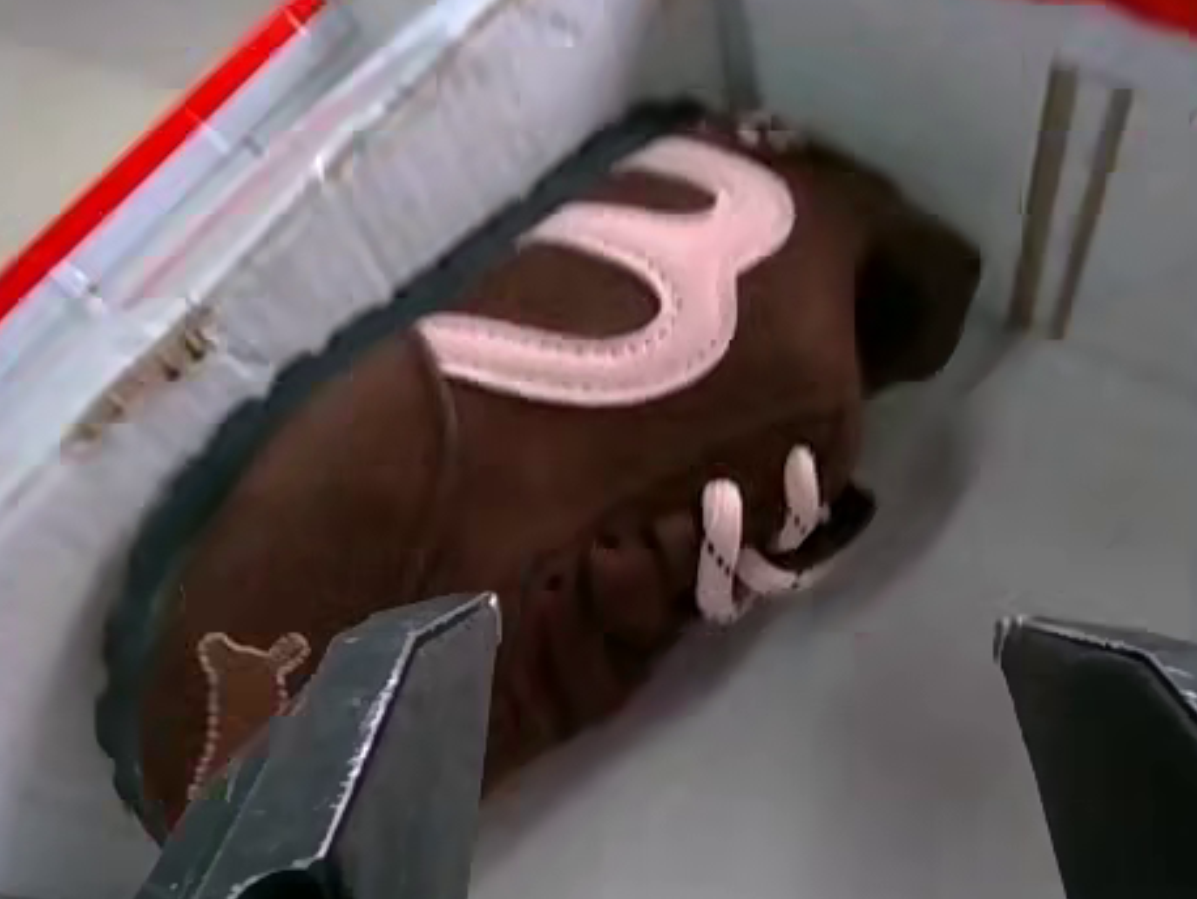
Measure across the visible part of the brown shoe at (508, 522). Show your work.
Physical span ≈ 16.8 cm
Opposite edges: (132, 798), (925, 218)
Span in the image = √((925 - 132)² + (798 - 218)²) = 982 px
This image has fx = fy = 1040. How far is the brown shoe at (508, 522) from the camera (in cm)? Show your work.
Depth = focal length × physical span / span in the image = 1040 × 16.8 / 982 = 17.8 cm
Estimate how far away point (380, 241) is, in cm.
18.7
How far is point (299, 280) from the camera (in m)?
0.18
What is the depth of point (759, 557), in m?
0.17
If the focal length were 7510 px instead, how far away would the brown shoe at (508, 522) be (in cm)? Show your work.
Depth = focal length × physical span / span in the image = 7510 × 16.8 / 982 = 128.5 cm
